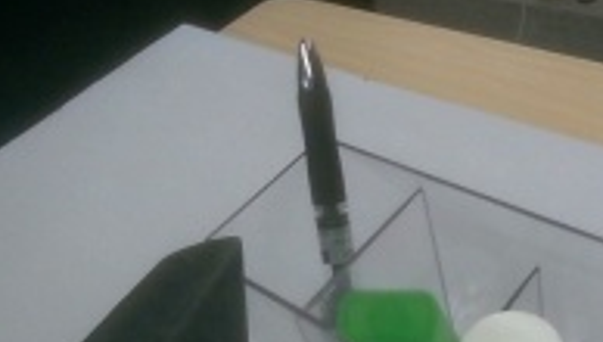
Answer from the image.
The z-distance from the camera to pixel (147, 60) is 552mm.
Between pixel (474, 293) and pixel (533, 23), the one that lies farther from the camera is pixel (533, 23).
Along the camera's viewing axis, pixel (278, 318) is 198mm out.
Of pixel (160, 51) and pixel (582, 337), the lower depth value goes to pixel (582, 337).
The picture puts pixel (390, 197) at a depth of 224mm.
